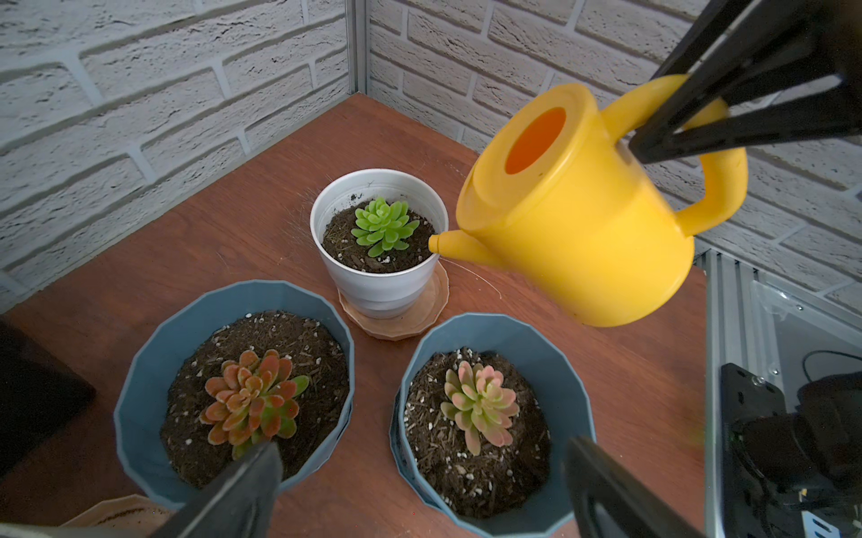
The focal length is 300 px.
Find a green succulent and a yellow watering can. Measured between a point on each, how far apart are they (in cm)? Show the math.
Green succulent: at (384, 223), depth ≈ 31.0 cm
Yellow watering can: at (564, 215), depth ≈ 13.5 cm
Gap in the image plane ≈ 10.7 cm
Depth gap = 31.0 - 13.5 = 17.5 cm
Straight-line distance = sqrt(gap in the image plane^2 + depth gap^2) = sqrt(10.7^2 + 17.5^2) = 20.5 cm
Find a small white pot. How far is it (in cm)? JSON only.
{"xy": [381, 296], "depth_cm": 30.1}
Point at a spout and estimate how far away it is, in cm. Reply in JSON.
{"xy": [456, 245], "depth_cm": 18.9}
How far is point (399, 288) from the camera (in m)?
0.29
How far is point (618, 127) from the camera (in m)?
0.13
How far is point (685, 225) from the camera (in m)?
0.16
